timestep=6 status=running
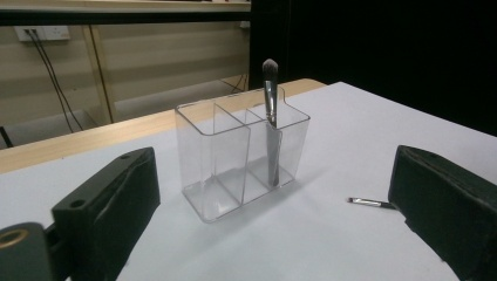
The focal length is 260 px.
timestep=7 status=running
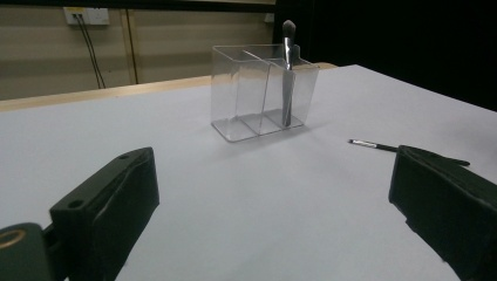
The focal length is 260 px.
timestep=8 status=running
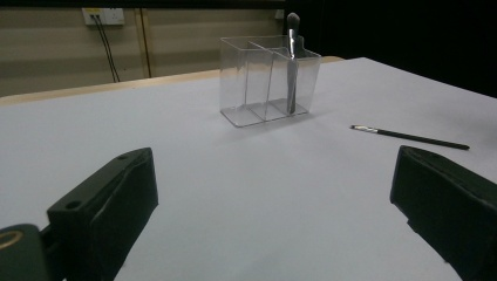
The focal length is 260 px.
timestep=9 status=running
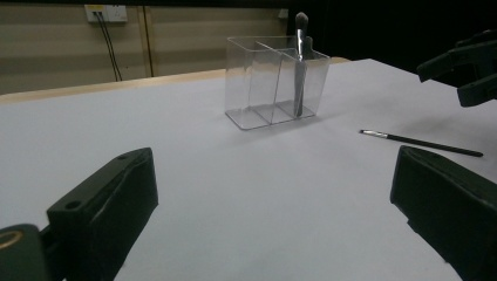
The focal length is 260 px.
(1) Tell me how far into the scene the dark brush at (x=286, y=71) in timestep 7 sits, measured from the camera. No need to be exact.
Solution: 12 inches
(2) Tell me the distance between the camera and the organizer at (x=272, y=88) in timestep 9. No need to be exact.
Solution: 12 inches
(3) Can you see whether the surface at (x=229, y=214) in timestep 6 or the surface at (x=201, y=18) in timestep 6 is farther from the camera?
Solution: the surface at (x=201, y=18) in timestep 6
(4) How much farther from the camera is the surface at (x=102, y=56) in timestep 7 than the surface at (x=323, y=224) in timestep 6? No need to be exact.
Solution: 40 inches
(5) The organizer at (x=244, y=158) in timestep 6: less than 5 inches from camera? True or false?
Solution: false
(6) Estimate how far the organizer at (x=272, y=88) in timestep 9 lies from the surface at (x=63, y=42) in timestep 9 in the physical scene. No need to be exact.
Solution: 50 inches
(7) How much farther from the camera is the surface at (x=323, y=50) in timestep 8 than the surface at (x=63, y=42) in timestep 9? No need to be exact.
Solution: 14 inches
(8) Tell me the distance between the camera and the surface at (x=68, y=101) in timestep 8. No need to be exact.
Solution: 14 inches
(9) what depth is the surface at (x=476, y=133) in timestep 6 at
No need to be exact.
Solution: 18 inches
